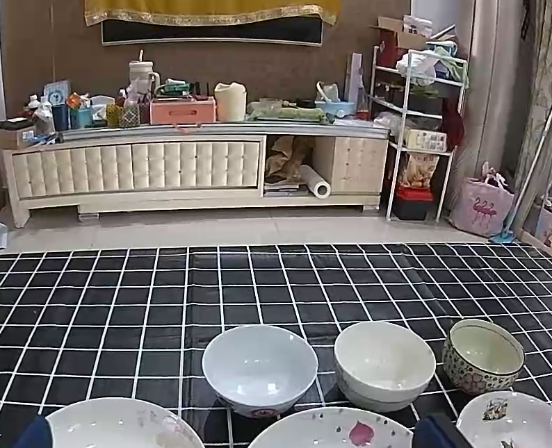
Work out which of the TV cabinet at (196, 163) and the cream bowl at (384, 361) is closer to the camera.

The cream bowl

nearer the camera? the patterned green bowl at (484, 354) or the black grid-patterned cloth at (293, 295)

The patterned green bowl

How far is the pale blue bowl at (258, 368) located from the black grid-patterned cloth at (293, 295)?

Approximately 18.4 centimeters

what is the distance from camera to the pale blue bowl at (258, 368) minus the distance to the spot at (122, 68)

Approximately -137.9 centimeters

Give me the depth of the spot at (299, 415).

Approximately 35.1 centimeters

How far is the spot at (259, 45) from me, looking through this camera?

Approximately 189.4 centimeters

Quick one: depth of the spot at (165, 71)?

Approximately 184.8 centimeters

